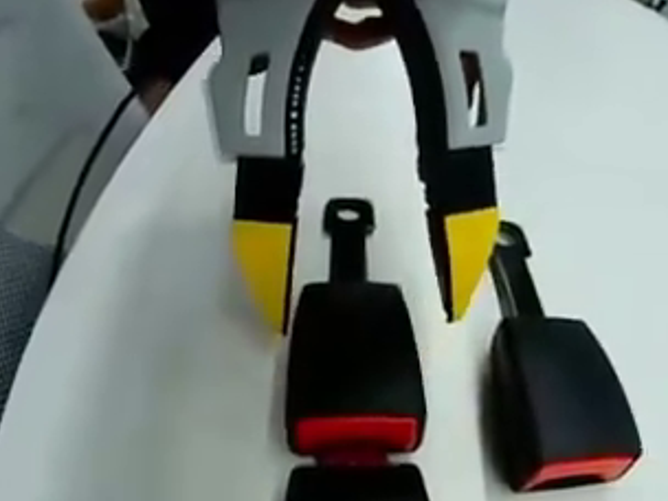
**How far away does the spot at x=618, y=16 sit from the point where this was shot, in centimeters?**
roughly 86.6 cm

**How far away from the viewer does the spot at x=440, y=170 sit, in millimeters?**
roughly 164 mm

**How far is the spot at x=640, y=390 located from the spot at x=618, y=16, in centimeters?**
roughly 106.8 cm

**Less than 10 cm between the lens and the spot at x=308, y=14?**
no

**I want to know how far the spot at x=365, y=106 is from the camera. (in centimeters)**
roughly 38.1 cm

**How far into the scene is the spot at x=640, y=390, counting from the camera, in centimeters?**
roughly 18.9 cm

